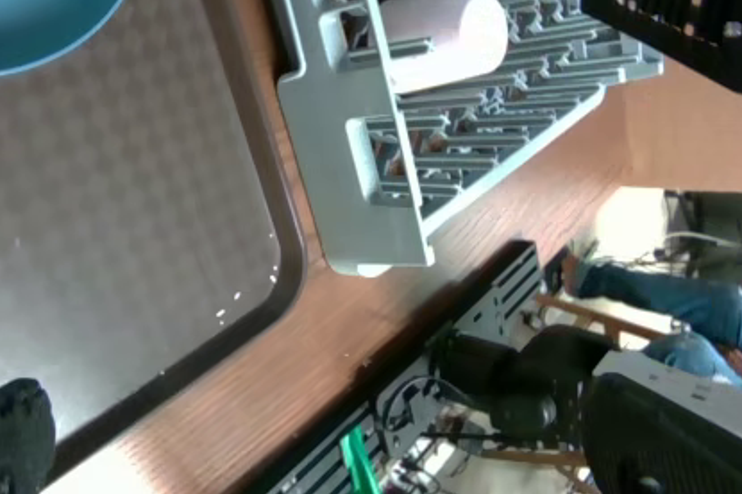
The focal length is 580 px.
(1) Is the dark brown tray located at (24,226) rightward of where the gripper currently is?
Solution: nope
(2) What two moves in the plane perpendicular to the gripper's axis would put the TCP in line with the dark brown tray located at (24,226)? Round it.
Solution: 0.16 m to the left; 0.08 m down
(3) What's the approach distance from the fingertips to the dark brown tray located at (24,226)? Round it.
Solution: 0.20 m
